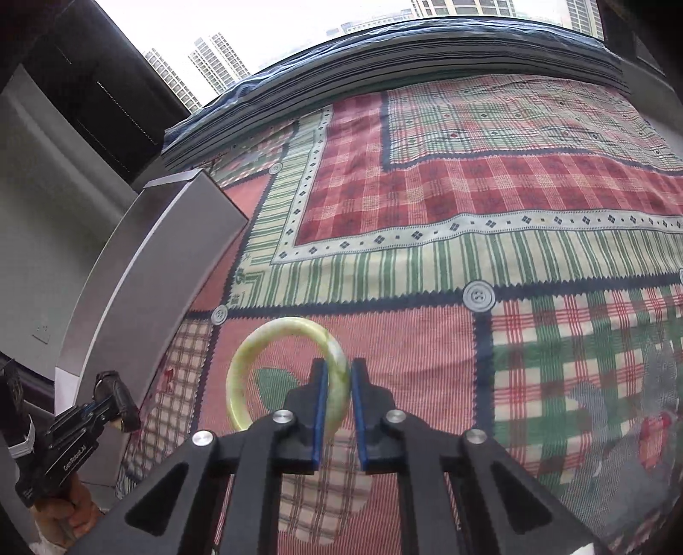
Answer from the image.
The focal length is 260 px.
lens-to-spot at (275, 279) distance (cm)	25.0
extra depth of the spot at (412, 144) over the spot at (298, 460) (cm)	20.7
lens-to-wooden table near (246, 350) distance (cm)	not found
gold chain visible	no
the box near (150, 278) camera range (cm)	23.6
